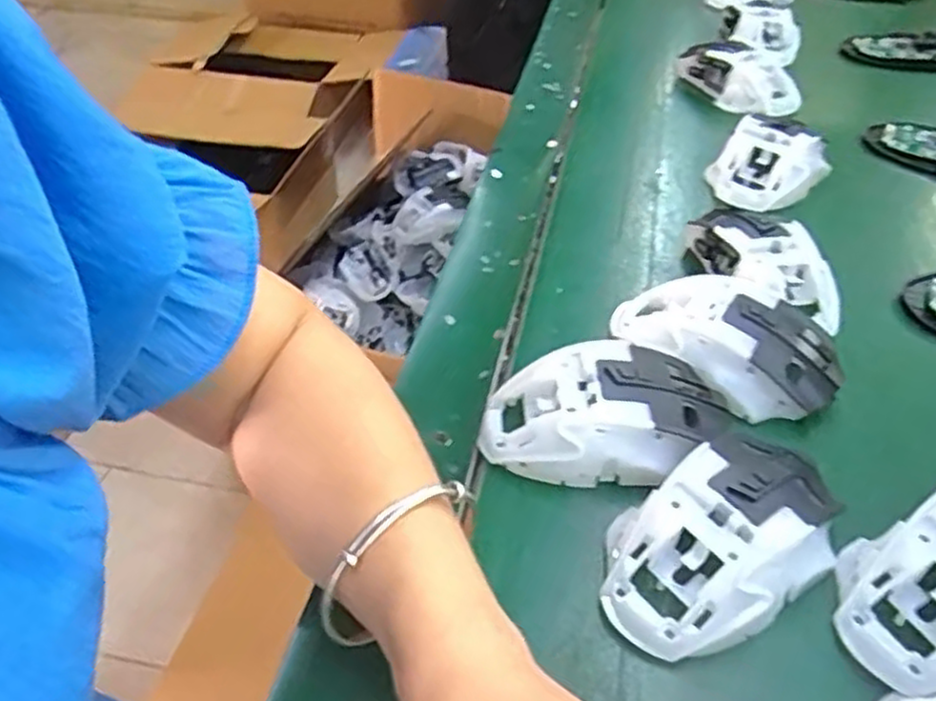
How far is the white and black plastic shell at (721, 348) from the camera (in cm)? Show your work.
Endpoints: (650, 288), (829, 404)
Actual size ~ 11.1 cm
Size in pixels = sqrt((829 - 650)**2 + (404 - 288)**2) = 213 px
Focal length ~ 740 px
Depth = focal length * actual size / size in pixels = 740 * 11.1 / 213 = 38.6 cm
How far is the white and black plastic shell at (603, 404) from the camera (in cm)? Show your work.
Endpoints: (481, 420), (732, 420)
Actual size ~ 11.9 cm
Size in pixels = 732 - 481 = 251 px
Depth = focal length * actual size / size in pixels = 740 * 11.9 / 251 = 35.1 cm
